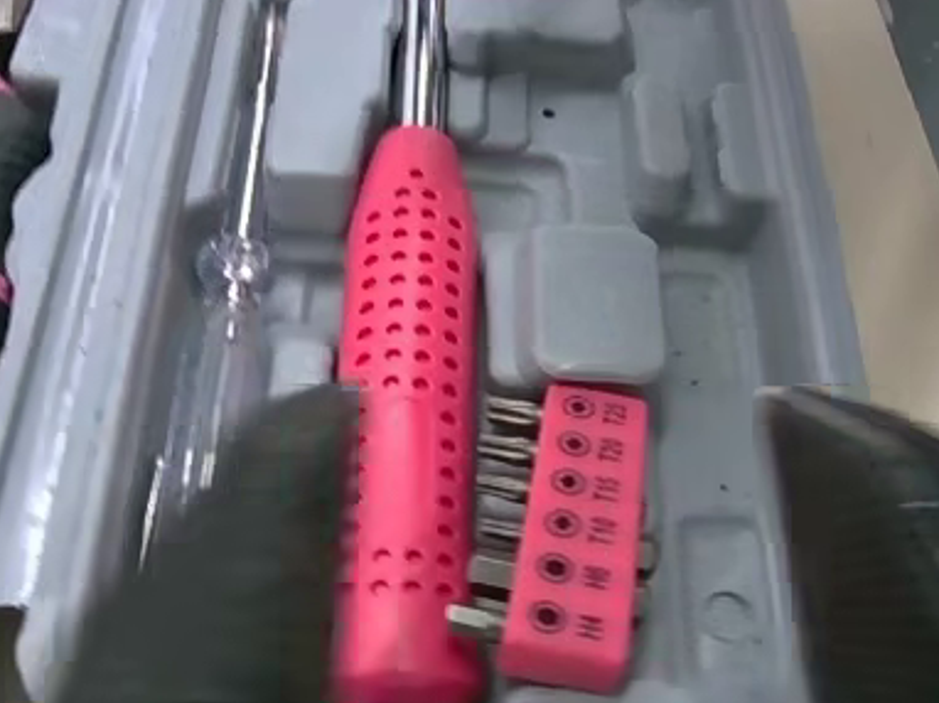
### Tell me how wide the pink bit holder is. (in centimeters)
1.8

